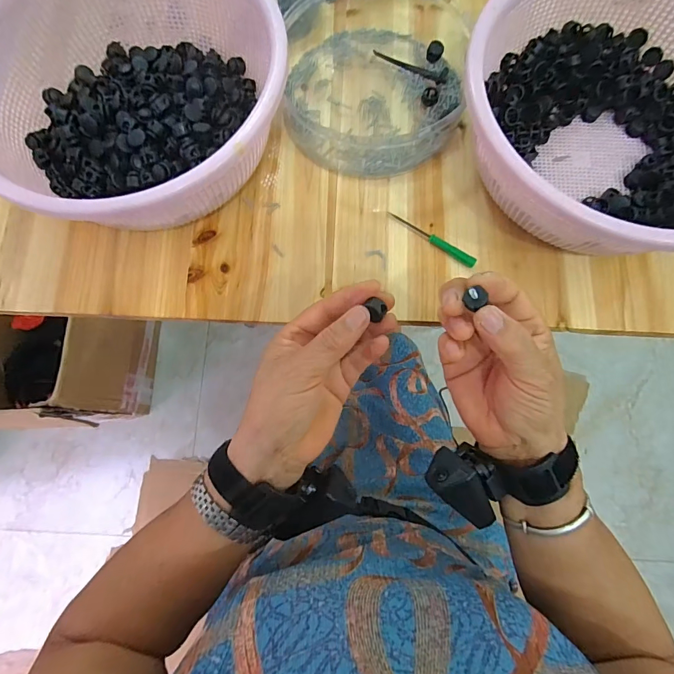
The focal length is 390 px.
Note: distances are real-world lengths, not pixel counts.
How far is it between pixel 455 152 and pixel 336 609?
0.41m

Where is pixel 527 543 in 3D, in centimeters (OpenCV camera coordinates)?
(14.1, 15.3, 28.8)

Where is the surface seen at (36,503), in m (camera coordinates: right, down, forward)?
(-0.828, 0.459, 1.070)

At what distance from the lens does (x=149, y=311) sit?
1.223 ft

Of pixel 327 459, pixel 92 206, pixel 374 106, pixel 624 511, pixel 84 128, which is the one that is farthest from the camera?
pixel 624 511

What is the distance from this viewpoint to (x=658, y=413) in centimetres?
110.0

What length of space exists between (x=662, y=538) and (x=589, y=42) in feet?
3.89

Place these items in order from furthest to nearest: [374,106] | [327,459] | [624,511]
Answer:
1. [624,511]
2. [327,459]
3. [374,106]

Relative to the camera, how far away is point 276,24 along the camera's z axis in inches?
12.60

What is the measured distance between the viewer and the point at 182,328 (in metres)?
1.16

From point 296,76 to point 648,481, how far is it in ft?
4.17

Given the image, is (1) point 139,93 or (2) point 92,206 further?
(1) point 139,93

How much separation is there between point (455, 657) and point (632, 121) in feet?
1.64

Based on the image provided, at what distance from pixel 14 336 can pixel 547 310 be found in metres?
1.33

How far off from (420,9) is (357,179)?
0.781 feet

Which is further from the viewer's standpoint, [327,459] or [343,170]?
[327,459]

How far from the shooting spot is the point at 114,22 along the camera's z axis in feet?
1.51

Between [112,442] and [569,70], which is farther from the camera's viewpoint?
[112,442]

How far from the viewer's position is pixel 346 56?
43.3cm

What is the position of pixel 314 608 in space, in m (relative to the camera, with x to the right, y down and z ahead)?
(-0.013, 0.151, 0.216)

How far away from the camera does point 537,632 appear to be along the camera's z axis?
21.8 centimetres

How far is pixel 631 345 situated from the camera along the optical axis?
116.6 centimetres

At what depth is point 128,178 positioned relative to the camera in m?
0.35
